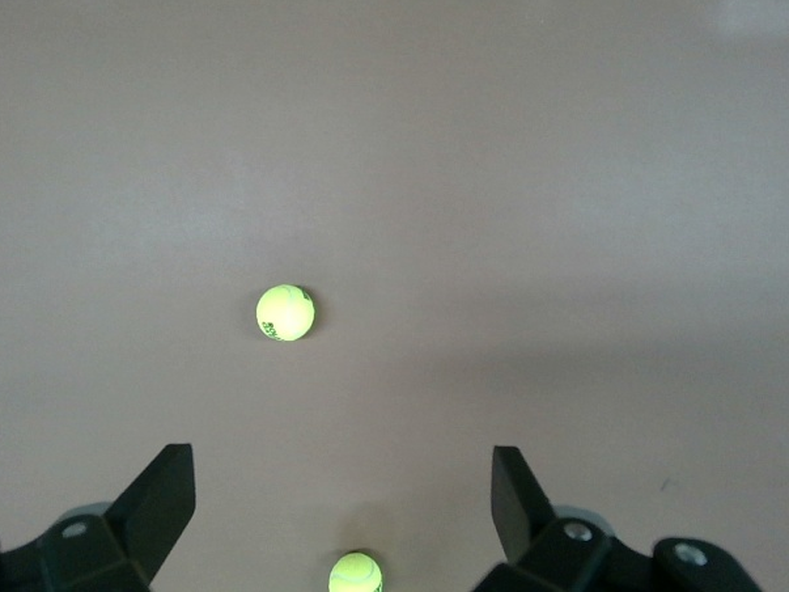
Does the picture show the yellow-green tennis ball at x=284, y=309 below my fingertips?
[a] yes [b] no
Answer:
[b] no
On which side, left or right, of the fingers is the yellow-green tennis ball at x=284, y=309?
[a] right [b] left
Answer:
[b] left
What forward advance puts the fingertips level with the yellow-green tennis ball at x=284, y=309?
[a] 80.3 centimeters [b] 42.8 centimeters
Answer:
[b] 42.8 centimeters
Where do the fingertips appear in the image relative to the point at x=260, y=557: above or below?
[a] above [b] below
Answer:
[a] above
